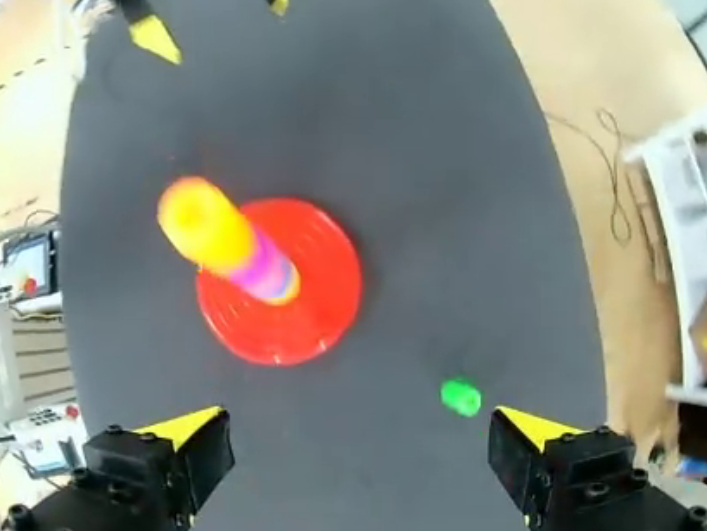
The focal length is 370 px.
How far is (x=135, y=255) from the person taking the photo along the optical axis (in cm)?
37.3

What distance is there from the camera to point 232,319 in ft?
1.140

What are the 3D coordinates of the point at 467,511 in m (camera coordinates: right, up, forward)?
(0.136, -0.298, 0.355)

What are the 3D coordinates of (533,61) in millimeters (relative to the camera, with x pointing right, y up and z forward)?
(790, 938, 1318)

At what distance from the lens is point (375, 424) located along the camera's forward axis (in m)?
0.365

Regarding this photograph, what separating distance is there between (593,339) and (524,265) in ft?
0.478

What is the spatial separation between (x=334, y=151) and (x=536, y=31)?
1.657 meters

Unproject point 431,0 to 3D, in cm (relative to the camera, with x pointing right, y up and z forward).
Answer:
(11.3, 41.5, 45.1)

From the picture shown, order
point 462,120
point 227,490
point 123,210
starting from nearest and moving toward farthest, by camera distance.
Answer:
point 227,490 → point 123,210 → point 462,120

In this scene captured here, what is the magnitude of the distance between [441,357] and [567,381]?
7.04 inches

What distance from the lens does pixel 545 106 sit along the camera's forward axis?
1285mm

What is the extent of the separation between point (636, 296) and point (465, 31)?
4.391ft

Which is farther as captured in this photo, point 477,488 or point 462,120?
point 462,120

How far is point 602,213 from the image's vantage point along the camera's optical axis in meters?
1.227

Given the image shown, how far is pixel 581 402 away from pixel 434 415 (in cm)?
20.7

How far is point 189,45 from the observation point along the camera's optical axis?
0.414 meters

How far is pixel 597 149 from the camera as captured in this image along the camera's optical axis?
126.9 centimetres

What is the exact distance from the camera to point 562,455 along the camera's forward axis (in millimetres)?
65

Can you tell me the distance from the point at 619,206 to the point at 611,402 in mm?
819

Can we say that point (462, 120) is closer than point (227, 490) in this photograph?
No

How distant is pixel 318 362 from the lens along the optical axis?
14.61 inches

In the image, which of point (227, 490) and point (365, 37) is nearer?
point (227, 490)

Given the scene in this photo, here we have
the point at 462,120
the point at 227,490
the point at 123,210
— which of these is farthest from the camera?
the point at 462,120
